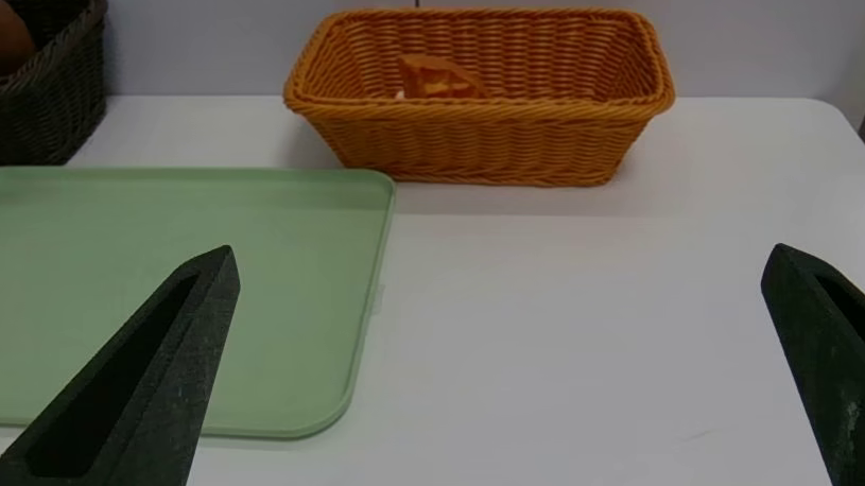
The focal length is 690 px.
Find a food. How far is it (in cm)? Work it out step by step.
Position in the image: (435, 79)
Edges: (401, 76), (478, 76)
Span in the image = 478 − 401 = 77 px
Actual span ≈ 6.2 cm
Depth = focal length × actual span / span in the image = 690 × 6.2 / 77 = 55.6 cm
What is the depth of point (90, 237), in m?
0.53
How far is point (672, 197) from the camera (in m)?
0.54
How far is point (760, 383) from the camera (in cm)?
39.9
